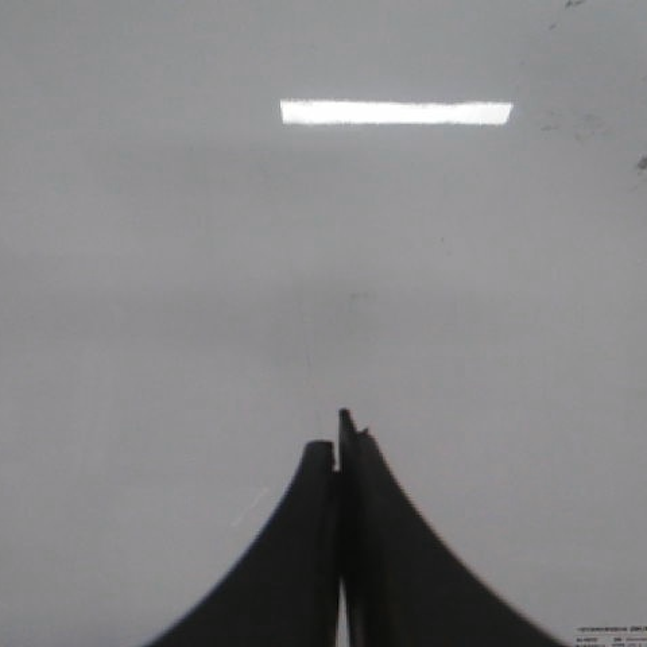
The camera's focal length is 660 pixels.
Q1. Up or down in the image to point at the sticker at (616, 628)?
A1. Down

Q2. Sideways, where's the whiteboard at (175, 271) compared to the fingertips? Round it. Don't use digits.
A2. Nine centimetres to the left

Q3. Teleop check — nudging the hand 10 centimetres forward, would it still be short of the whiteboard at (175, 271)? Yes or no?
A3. Yes

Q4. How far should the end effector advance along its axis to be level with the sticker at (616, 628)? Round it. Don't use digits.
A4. Twenty-one centimetres

